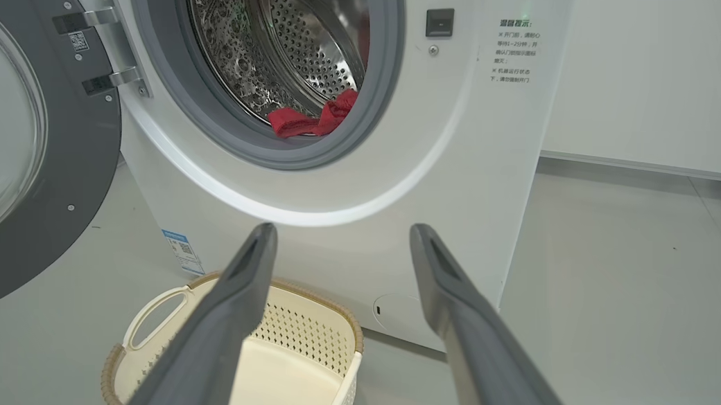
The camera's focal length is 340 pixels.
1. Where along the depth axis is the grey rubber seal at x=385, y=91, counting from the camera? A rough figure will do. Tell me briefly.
32 centimeters or so.
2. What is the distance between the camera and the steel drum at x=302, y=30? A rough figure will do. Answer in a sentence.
I'd estimate 67 centimeters.
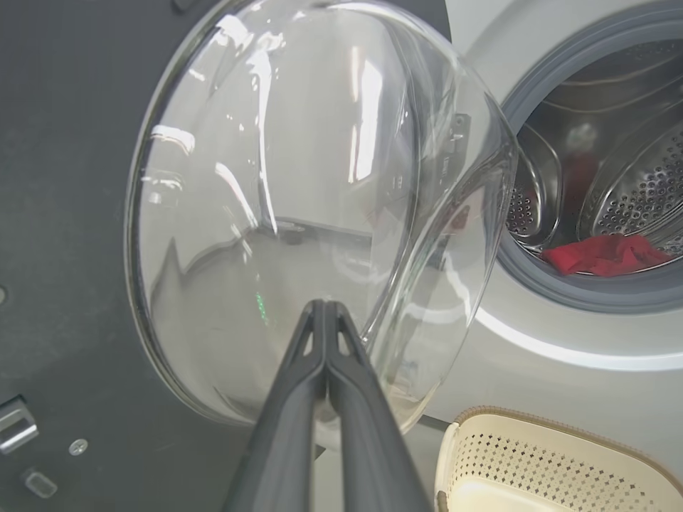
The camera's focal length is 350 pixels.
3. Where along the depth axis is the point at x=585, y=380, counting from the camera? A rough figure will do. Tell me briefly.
47 centimeters or so.
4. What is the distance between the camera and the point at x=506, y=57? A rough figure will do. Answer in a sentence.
I'd estimate 36 centimeters.
